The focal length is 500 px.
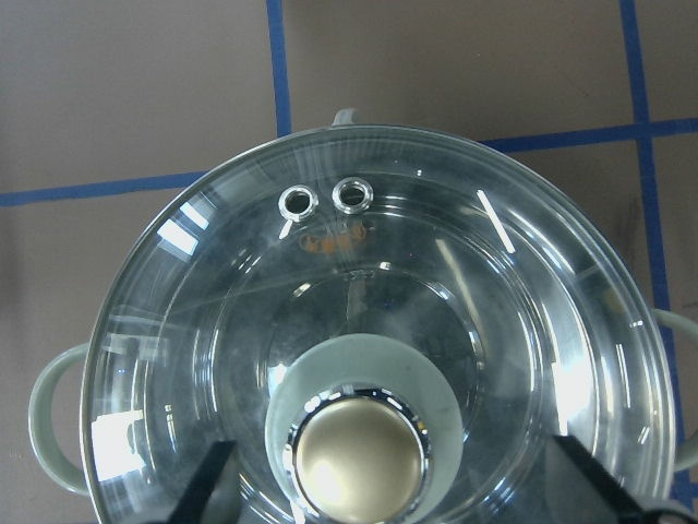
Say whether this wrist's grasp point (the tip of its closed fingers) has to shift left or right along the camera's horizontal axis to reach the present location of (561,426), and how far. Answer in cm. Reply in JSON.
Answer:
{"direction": "right", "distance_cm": 7.7}

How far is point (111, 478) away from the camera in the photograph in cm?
21.1

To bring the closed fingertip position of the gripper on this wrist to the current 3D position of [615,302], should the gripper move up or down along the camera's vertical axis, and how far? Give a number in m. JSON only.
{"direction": "up", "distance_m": 0.043}

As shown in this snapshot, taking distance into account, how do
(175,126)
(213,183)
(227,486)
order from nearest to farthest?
(227,486) → (213,183) → (175,126)

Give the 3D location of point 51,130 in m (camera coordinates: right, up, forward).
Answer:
(-0.219, 0.092, 0.362)

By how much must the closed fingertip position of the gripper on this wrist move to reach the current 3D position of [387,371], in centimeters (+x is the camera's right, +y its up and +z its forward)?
(0.0, 2.3, 0.4)

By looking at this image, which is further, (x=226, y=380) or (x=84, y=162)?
(x=84, y=162)

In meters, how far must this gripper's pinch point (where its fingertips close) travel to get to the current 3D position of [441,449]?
0.02

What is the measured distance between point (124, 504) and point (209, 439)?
4.2cm

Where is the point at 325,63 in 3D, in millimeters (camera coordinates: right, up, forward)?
(-21, 135, 350)

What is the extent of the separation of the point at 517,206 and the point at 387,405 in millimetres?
103

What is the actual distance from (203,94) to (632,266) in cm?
31.5

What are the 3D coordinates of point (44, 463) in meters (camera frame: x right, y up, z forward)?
(-0.140, -0.092, 0.226)

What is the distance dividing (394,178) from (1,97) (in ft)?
1.06

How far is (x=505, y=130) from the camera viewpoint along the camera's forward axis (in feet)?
1.12

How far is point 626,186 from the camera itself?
33.4cm

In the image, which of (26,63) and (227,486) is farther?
(26,63)

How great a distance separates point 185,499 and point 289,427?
4.5 cm

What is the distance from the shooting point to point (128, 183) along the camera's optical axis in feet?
1.17

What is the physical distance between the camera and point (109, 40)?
361mm

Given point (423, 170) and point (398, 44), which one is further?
point (398, 44)

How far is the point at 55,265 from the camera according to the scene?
358 mm

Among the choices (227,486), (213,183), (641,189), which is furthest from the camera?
(641,189)

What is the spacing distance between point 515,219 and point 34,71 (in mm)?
359

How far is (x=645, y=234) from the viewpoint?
332mm

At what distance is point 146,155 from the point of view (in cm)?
35.6

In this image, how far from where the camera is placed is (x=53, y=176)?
36.1 cm
